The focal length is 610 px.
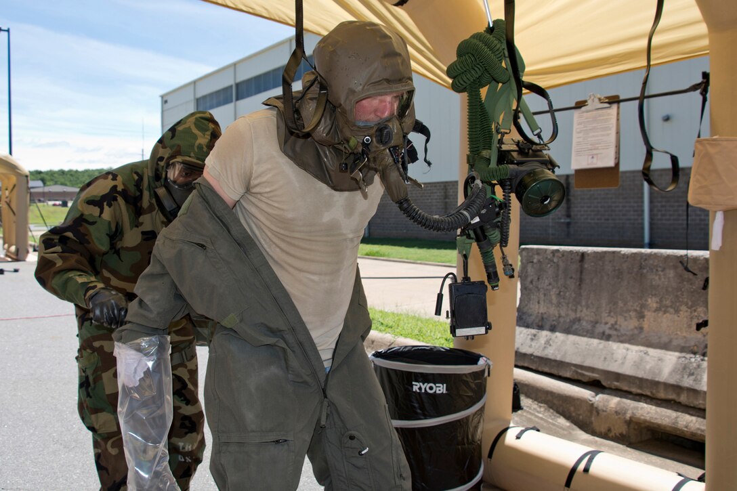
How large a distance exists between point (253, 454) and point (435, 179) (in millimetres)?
20752

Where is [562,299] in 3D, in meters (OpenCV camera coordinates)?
(1.58, 0.44, 5.00)

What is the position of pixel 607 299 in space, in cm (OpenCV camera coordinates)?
(183, 41, 470)

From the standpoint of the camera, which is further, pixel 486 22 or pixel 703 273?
pixel 703 273

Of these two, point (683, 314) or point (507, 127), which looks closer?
point (507, 127)

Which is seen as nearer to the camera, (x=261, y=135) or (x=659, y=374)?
(x=261, y=135)

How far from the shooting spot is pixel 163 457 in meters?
2.42

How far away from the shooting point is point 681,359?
422 centimetres

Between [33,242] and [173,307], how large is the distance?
2251 centimetres

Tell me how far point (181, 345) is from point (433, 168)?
19417 millimetres

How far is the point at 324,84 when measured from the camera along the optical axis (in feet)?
6.27

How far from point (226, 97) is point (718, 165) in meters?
34.9

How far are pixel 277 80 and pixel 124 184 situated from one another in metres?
27.2

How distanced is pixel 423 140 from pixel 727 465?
17.3 meters

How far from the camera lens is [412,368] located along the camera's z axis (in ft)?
9.95

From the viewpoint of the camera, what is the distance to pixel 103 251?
8.96 ft

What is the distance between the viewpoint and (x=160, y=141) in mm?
2801

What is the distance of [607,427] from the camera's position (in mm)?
4363

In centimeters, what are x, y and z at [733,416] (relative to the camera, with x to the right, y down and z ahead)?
(140, 65, 235)

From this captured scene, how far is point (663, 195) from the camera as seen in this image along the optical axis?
53.2 feet

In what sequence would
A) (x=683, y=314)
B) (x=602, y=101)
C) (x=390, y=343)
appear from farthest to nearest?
(x=390, y=343)
(x=683, y=314)
(x=602, y=101)

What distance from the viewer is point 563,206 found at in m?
18.5

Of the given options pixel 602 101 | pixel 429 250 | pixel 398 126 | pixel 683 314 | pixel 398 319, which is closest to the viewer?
pixel 398 126
